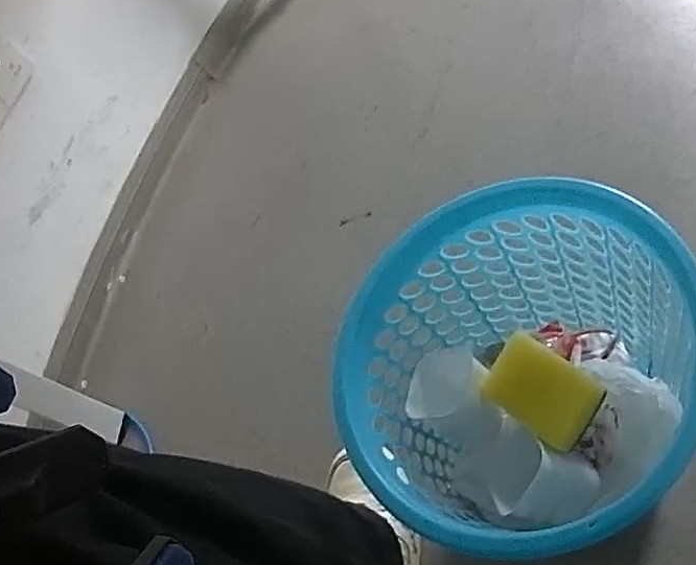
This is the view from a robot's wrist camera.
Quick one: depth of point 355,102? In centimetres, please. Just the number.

101.0

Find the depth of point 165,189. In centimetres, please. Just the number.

114.7

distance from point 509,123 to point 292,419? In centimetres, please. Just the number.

48.3

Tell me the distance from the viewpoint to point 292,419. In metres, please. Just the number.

0.779

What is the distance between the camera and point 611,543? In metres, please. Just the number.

0.533

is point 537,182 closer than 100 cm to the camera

Yes

